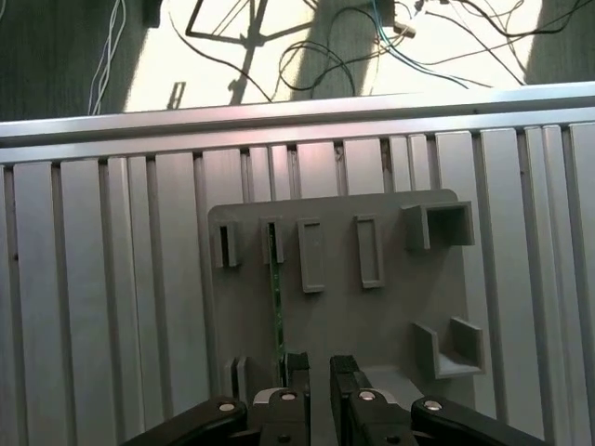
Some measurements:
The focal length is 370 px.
the grey fixture plate at <390, 325> camera range (inches)	11.8
camera proximity the surface at <371, 59> vs the surface at <72, 383>	surface at <72, 383>
deeper of the surface at <119, 58> and the surface at <236, 270>	surface at <119, 58>
the grey fixture plate at <390, 325> to the surface at <236, 270> dist (inches)	5.3
